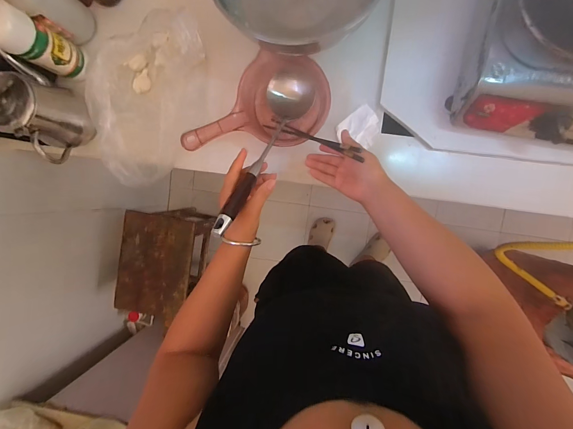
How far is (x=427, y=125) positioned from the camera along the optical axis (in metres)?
0.556

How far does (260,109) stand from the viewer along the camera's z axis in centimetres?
57.5

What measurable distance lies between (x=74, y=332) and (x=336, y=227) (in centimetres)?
110.9

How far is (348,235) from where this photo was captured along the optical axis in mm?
1327

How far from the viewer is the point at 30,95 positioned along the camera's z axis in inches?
19.14

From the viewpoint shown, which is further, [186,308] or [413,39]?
[413,39]

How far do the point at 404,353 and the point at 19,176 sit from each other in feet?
3.431

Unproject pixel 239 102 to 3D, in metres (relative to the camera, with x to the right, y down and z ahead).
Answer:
(-0.086, -0.206, 0.522)

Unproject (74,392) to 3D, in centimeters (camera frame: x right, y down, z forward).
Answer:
(-62.7, 52.7, 83.5)

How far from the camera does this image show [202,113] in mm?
594

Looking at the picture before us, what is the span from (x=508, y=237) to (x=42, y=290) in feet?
6.231

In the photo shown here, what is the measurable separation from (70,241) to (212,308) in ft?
2.644

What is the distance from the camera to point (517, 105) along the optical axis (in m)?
0.455

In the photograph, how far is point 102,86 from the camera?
0.462m

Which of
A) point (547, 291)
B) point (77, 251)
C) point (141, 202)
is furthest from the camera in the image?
point (141, 202)

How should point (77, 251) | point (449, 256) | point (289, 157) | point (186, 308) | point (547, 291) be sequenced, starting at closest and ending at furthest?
point (449, 256) → point (186, 308) → point (289, 157) → point (547, 291) → point (77, 251)

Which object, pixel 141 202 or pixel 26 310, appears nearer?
pixel 26 310

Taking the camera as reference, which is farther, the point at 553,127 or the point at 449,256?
the point at 553,127

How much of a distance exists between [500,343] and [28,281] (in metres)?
1.158

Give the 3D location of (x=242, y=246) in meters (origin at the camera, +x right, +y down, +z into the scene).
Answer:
(-0.072, 0.052, 0.456)

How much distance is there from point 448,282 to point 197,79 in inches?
22.57

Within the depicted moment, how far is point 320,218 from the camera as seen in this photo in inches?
53.70

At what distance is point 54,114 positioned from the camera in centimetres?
52.6
